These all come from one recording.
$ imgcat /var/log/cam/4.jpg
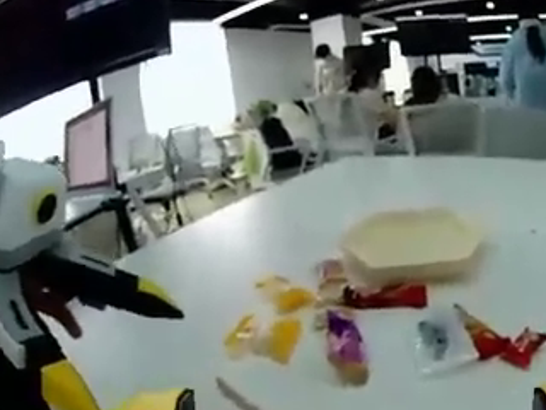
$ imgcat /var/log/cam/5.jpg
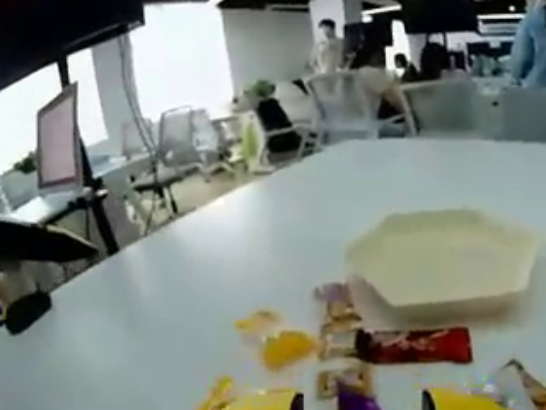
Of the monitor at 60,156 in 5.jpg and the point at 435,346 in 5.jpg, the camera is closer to the point at 435,346 in 5.jpg.
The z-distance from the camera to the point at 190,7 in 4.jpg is 486.6 cm.
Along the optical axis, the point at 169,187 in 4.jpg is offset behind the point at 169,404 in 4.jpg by 285.5 cm.
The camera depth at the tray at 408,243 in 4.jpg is 50.3 cm.
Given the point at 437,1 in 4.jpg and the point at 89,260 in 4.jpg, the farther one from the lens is the point at 437,1 in 4.jpg.
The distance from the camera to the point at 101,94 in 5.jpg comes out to 428.9 cm.
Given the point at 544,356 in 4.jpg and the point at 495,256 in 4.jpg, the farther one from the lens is the point at 495,256 in 4.jpg.
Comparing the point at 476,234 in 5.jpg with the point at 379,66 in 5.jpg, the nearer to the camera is the point at 476,234 in 5.jpg.
